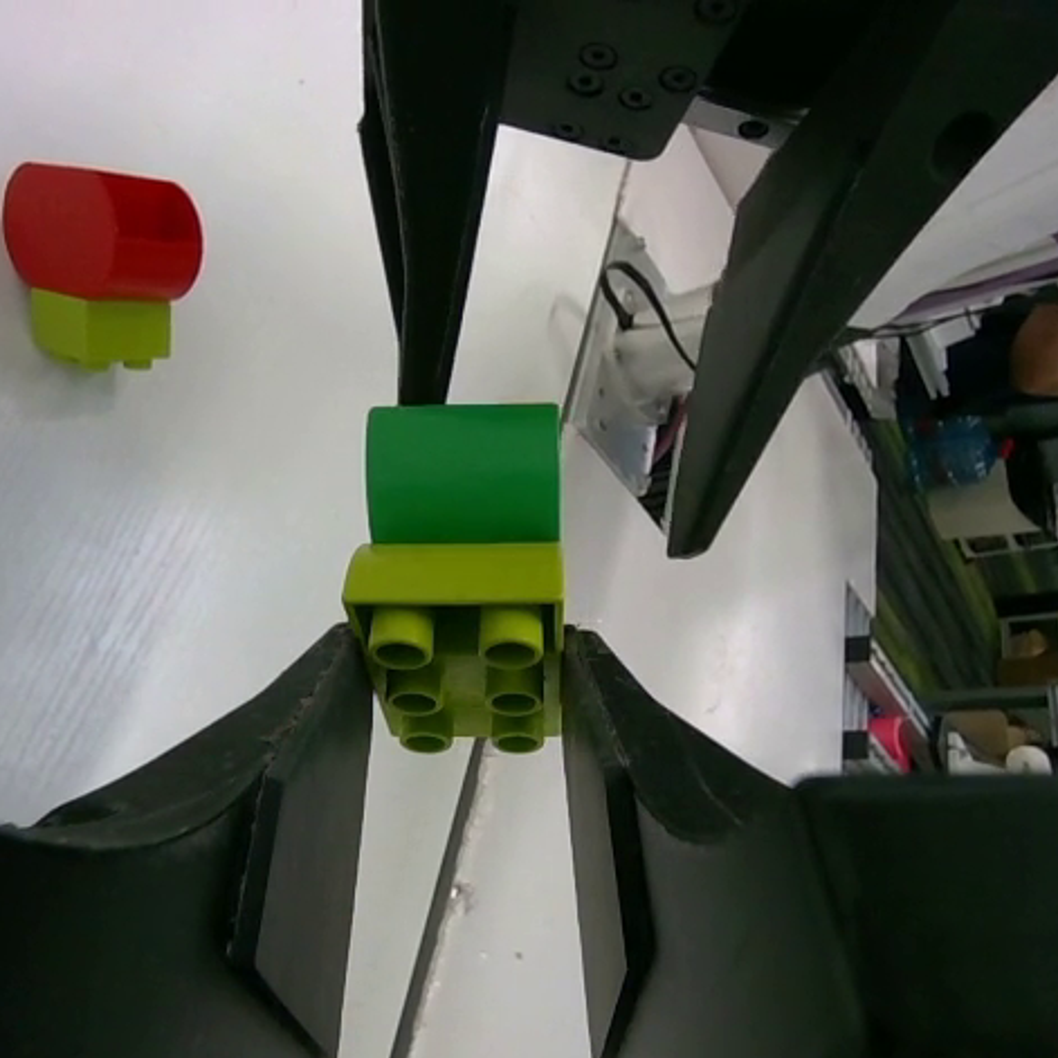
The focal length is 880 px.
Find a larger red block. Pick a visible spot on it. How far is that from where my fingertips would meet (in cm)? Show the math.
Where the fingertips would meet: at (467, 650), depth ≈ 14.9 cm
Larger red block: at (90, 234), depth ≈ 26.2 cm
Ahead = object depth - fingertip depth = 26.2 - 14.9 = 11.3 cm
Right of the fingertips ≈ -11.8 cm
Down from the fingertips ≈ -11.0 cm
Total distance = sqrt(ahead^2 + right^2 + down^2) = sqrt(11.3^2 + (-11.8)^2 + (-11.0)^2) = 19.7 cm
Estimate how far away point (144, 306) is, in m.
0.288
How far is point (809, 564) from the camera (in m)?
0.872
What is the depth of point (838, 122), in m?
0.130
